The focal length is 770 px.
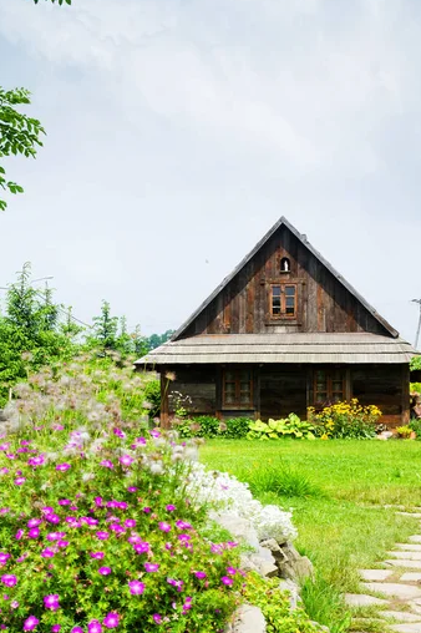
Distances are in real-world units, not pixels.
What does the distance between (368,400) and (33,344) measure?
34.1 feet

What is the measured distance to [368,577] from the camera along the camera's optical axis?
6.13m

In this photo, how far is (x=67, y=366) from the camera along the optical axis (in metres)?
6.78

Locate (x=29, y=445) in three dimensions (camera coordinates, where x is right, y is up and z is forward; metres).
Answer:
(-1.10, -0.78, 4.71)

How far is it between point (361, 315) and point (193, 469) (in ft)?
61.3

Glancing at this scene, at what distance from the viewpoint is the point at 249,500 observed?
577 cm

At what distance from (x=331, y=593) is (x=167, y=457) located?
5.69 ft

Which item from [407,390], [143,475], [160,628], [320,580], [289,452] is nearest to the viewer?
[160,628]

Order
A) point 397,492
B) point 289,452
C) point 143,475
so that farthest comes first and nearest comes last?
point 289,452 > point 397,492 > point 143,475

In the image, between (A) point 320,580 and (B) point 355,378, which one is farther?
(B) point 355,378

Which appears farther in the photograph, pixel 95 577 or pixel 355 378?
pixel 355 378

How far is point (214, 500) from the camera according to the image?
203 inches

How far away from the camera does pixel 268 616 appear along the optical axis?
384 cm

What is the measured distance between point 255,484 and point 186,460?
4.84 m

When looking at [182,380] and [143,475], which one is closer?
[143,475]

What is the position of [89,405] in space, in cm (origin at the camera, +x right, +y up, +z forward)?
(-81, -60, 518)

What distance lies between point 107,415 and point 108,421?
4 centimetres

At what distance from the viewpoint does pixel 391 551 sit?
7.07 m

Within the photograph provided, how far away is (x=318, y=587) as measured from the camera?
206 inches

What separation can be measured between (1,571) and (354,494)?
290 inches

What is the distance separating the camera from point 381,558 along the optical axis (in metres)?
6.75

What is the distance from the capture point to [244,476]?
9682 millimetres

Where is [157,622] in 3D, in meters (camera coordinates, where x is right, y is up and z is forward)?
(-0.23, -1.31, 3.30)
